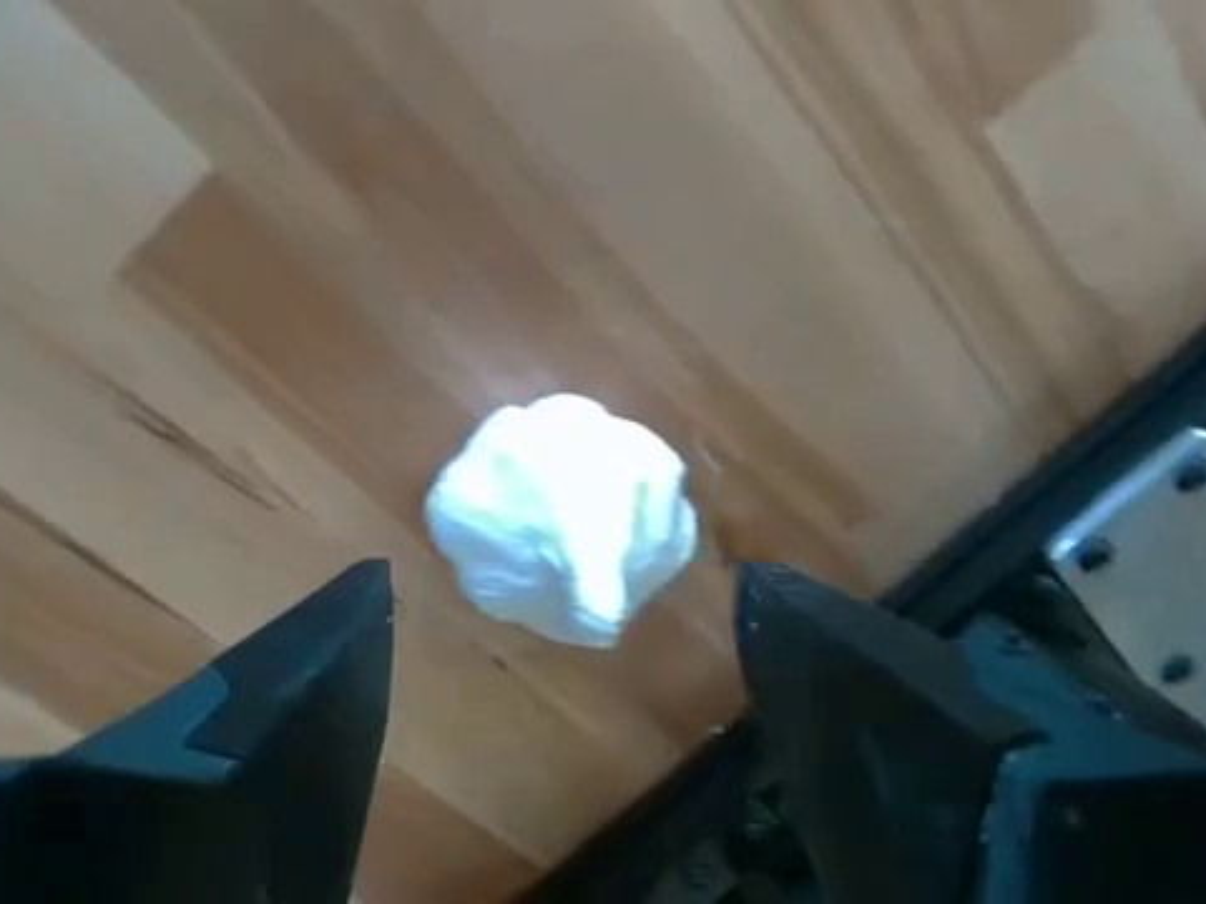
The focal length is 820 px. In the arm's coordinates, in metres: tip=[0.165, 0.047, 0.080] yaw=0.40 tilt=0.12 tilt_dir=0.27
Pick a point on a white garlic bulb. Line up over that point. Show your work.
White garlic bulb: pixel (564, 518)
Spot straight below the gripper: (505, 394)
Offset right in the image ≈ 0.008 m
Offset up in the image ≈ -0.013 m
Image right, in the arm's axes = (cos(yaw), sin(yaw)) = (cos(0.40), sin(0.40)) = (0.921, 0.389)
Image up, in the arm's axes = (-sin(yaw), cos(yaw)) = (-0.389, 0.921)
Move = offset right × image right + offset up × image up = 0.008 × (0.921, 0.389) + (-0.013) × (-0.389, 0.921) = (0.012, -0.009) m
New position = tip + move = (0.165, 0.047) + (0.012, -0.009) = (0.177, 0.038) m
Length of the move = √(0.012² + (-0.009)²) = 0.015 m
Lined up before moving (within 0.02 m)? 0.015 < 0.02, so yes
